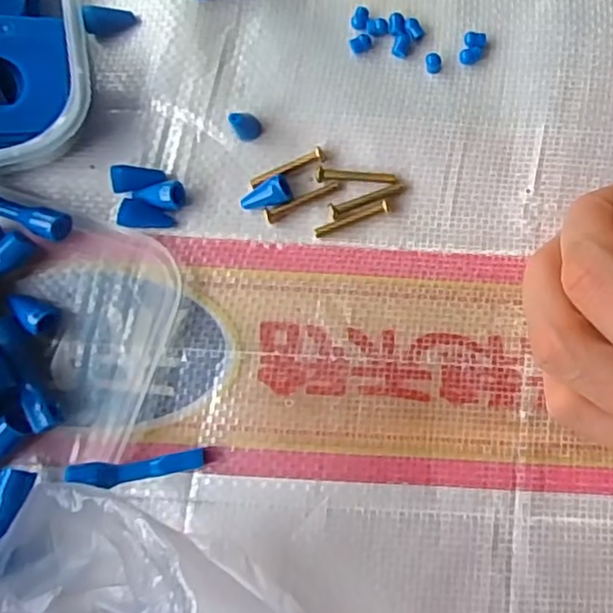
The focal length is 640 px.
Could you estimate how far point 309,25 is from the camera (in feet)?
0.745

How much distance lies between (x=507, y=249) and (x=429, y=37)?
8.2 centimetres

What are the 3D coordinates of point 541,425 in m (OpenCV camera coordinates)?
(0.076, 0.037, 0.201)

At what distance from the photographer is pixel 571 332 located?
0.551 ft

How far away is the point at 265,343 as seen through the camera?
0.717ft

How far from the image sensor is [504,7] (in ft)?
0.706

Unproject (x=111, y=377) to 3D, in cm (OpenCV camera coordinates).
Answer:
(-5.9, 2.0, 22.6)

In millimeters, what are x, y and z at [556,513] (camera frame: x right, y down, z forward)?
(79, 64, 198)

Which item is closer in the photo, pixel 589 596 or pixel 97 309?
pixel 589 596

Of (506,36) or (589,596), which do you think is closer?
(589,596)

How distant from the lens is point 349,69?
22.3cm

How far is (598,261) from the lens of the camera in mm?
159

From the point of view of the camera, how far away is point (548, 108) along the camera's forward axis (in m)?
0.208

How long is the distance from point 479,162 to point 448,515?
115mm

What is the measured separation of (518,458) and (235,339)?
98 millimetres

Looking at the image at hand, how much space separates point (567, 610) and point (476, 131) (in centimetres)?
15.5

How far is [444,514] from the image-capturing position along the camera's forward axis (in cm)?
20.4

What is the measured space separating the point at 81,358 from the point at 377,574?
11.6 centimetres

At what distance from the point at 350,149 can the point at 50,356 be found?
0.118 metres

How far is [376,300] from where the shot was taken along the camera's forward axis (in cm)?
21.2
